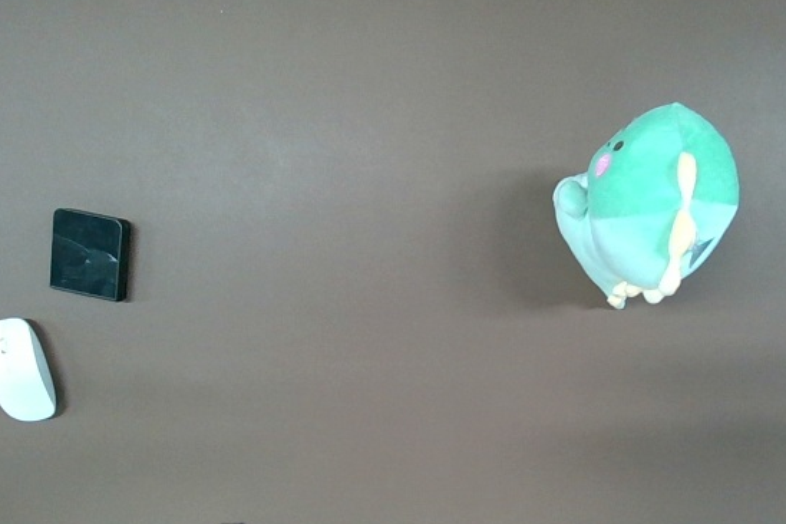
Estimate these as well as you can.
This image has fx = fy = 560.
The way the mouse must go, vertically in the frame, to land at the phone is up.
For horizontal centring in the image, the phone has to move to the right.
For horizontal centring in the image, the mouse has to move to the right.
